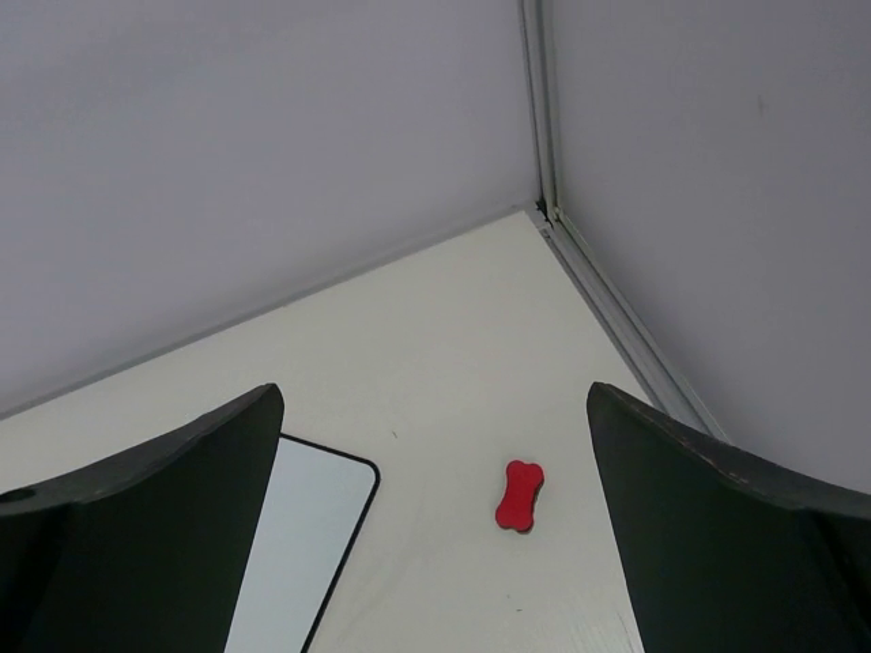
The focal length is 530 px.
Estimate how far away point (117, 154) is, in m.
0.623
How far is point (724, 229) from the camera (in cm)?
45.0
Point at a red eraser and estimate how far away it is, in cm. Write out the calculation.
Position in the image: (524, 476)
Edge pixels: (511, 528), (527, 464)
Size in the image = √((527 − 511)² + (528 − 464)²) = 66 px
True size ≈ 6.8 cm
Depth = focal length × true size / size in the image = 530 × 6.8 / 66 = 54.6 cm
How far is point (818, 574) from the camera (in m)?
0.060
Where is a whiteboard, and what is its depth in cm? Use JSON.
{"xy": [321, 489], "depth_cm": 63.0}
